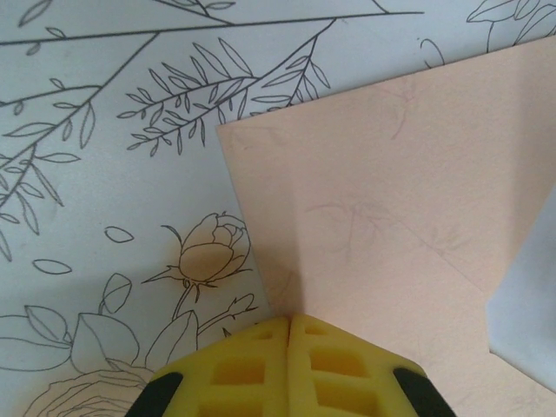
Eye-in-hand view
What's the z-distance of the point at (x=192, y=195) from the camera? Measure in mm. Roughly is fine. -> 79
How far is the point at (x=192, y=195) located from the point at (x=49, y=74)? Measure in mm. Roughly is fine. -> 37
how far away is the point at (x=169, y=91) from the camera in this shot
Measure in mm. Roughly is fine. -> 73
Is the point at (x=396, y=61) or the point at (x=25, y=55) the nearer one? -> point at (x=25, y=55)
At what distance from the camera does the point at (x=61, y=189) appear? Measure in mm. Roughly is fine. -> 72
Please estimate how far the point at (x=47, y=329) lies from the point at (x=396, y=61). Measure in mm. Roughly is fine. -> 106
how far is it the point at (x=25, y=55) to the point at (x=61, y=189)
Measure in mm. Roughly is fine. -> 27
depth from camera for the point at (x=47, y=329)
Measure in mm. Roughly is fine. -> 77
